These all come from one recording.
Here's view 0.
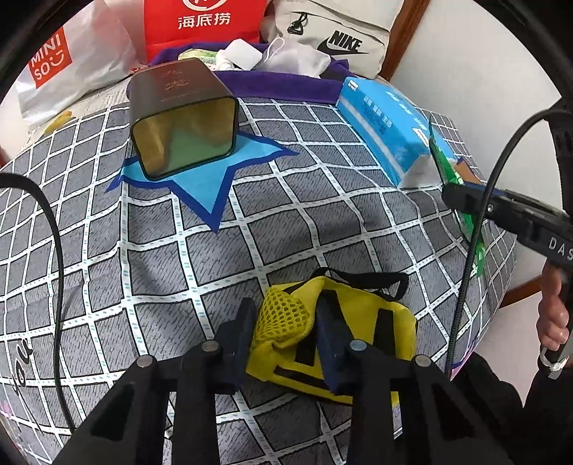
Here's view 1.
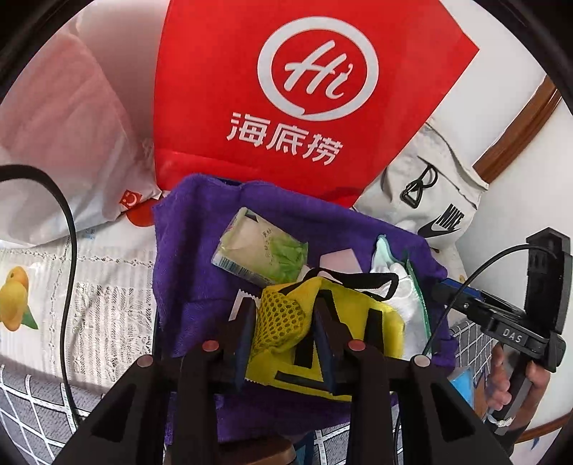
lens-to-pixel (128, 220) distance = 170 millimeters.
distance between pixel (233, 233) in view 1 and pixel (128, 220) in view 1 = 108 millimeters.
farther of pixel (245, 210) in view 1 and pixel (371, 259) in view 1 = Pixel (371, 259) in view 1.
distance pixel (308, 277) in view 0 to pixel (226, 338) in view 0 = 72 millimeters.
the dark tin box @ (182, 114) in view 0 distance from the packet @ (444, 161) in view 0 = 184 millimeters.
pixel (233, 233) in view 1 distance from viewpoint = 169 millimeters.
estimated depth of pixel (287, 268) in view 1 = 181 millimeters.
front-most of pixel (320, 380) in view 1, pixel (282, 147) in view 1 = Pixel (320, 380) in view 1.
